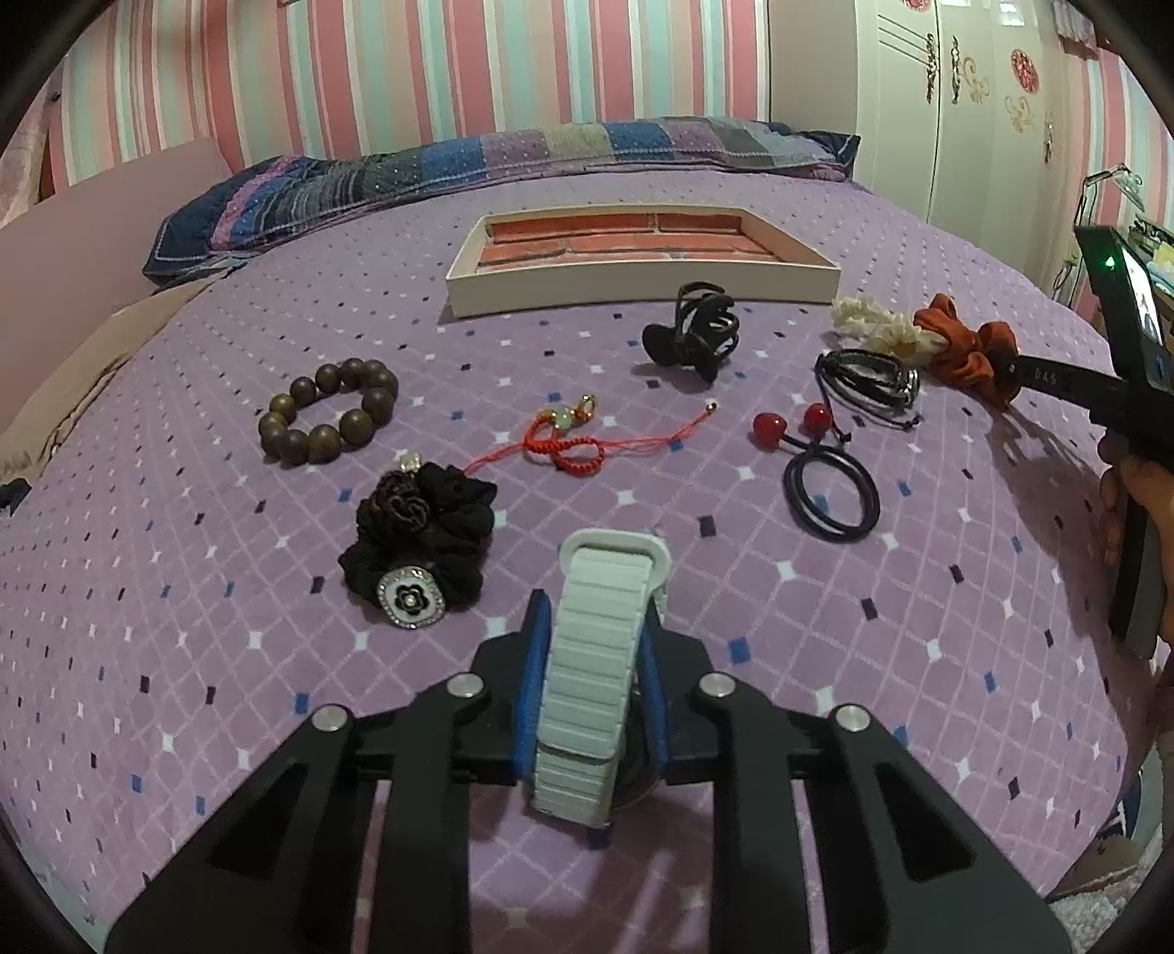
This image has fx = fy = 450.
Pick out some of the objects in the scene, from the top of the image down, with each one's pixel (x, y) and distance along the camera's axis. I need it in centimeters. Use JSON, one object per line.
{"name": "white shallow box", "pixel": [800, 274], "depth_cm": 32.0}
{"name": "black hair tie", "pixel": [704, 335], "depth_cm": 22.9}
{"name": "black hair tie", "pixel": [880, 387], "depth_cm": 21.1}
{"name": "red string bracelet", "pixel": [544, 437], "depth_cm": 21.5}
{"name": "brown bead bracelet", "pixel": [323, 444], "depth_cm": 20.8}
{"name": "black cord bracelet", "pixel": [802, 505], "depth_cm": 17.1}
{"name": "black flower scrunchie", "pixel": [435, 518], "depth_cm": 15.6}

